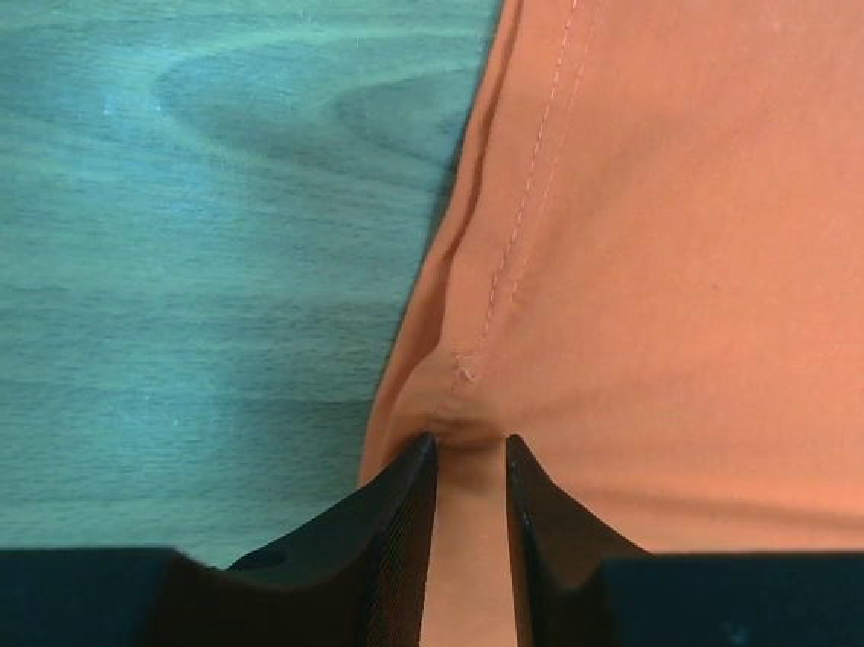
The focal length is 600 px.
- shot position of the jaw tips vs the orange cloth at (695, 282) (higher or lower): lower
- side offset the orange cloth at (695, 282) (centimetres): 6.3 right
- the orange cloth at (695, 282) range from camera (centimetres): 16.4
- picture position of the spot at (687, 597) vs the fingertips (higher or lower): lower
